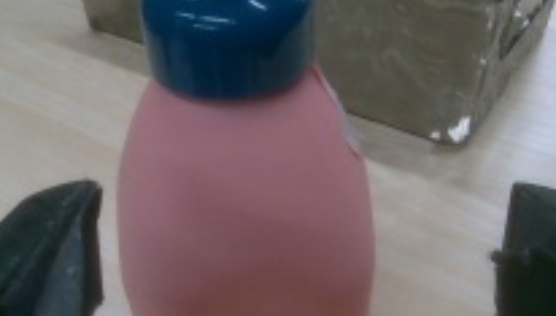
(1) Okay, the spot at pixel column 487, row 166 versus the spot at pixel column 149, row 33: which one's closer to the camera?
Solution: spot at pixel column 149, row 33
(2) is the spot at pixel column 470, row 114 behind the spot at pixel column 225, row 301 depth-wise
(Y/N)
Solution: Y
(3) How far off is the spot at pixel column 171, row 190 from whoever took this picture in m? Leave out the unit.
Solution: 0.133
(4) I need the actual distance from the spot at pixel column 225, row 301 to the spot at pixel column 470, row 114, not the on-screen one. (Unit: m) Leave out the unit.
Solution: 0.176
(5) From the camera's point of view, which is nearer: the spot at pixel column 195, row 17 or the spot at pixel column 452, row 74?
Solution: spot at pixel column 195, row 17
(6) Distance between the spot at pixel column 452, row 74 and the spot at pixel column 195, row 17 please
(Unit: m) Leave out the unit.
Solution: 0.171
